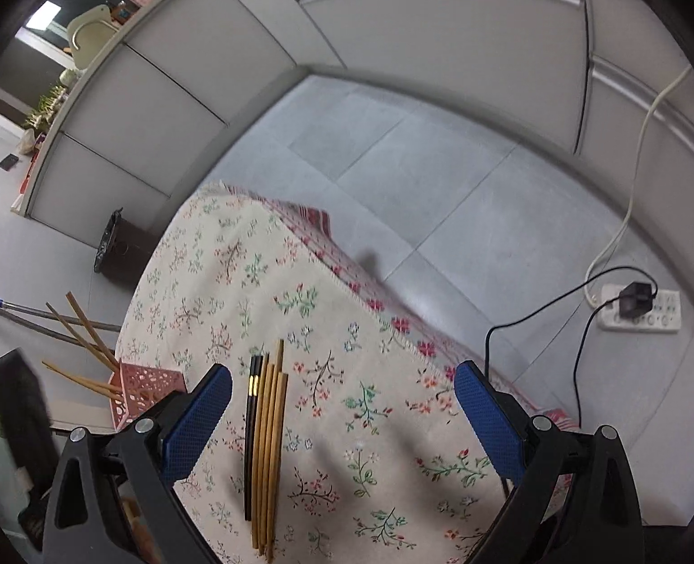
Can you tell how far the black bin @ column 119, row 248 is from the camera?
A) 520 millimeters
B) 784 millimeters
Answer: B) 784 millimeters
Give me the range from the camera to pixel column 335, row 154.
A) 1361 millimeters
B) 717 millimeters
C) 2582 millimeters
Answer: B) 717 millimeters
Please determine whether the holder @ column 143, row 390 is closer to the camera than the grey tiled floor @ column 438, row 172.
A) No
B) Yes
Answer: B) Yes
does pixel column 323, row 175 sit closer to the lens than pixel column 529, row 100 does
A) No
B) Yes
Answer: A) No
